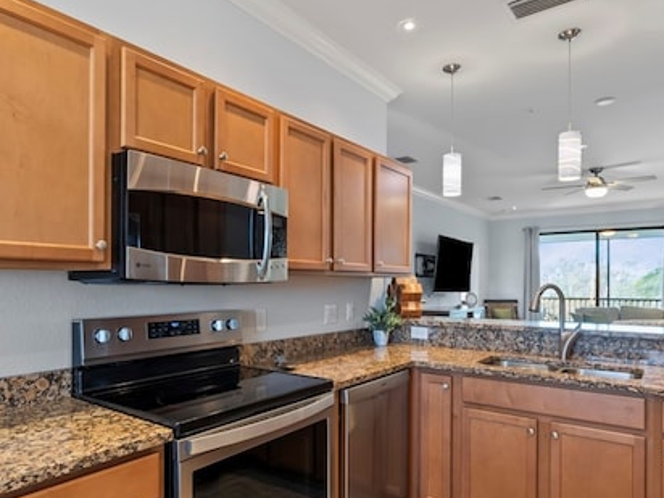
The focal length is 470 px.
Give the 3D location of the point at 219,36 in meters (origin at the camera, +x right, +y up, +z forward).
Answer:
(-0.54, 1.01, 2.35)

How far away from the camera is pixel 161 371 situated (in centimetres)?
187

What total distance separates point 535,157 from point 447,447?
401 cm

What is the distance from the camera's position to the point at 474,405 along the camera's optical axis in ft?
7.67

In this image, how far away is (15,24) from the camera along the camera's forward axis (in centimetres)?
136

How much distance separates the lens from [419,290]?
133 inches

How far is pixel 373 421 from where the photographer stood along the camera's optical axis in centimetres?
221

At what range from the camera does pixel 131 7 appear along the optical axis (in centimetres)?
198

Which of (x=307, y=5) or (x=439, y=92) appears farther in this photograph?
(x=439, y=92)

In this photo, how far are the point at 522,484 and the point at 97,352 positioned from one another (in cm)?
198

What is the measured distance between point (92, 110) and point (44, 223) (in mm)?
384

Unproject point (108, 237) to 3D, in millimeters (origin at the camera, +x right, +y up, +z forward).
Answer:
(-707, 31, 1505)

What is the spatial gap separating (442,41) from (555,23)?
0.60 meters

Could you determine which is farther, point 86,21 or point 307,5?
point 307,5

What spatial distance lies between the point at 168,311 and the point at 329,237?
0.89m

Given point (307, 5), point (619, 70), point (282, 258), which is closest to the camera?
point (282, 258)

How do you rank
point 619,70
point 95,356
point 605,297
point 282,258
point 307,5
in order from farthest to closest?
point 605,297
point 619,70
point 307,5
point 282,258
point 95,356

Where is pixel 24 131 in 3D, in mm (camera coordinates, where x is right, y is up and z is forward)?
(-853, 322, 1344)

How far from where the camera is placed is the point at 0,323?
4.95 feet

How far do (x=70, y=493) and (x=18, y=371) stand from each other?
0.64 metres

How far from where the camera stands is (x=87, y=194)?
1.47 meters

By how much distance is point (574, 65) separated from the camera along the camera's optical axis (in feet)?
10.3

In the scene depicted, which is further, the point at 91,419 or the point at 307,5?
the point at 307,5
